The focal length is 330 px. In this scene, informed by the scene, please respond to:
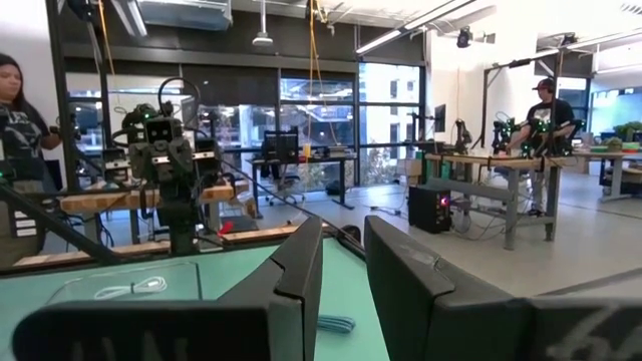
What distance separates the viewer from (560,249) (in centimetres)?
294.6

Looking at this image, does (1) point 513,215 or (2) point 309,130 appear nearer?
(1) point 513,215

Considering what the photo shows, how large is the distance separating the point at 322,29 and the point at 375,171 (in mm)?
2379

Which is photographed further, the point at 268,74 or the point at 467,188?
the point at 268,74

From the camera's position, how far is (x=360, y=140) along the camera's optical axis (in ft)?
17.373

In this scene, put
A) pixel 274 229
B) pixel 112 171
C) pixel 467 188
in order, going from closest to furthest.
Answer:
pixel 112 171
pixel 274 229
pixel 467 188

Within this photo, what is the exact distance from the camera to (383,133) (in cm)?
540.8

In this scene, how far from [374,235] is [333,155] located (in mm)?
4524

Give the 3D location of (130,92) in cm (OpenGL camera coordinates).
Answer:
(-248.0, 111.2, -424.5)

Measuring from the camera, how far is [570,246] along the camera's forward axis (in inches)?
118.85

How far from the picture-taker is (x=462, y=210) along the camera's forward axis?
3749mm

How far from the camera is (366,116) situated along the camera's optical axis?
5299mm

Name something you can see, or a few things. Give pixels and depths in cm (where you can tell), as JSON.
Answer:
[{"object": "person", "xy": [18, 110]}, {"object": "bench", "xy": [514, 161], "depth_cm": 291.7}]

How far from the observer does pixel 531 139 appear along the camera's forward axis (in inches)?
121.93

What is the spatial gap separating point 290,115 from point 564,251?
3683 millimetres

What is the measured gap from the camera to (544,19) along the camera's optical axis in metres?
4.448

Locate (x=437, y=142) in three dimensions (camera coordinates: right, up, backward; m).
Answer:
(1.492, 0.438, -4.117)

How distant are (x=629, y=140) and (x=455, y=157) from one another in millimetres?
2925
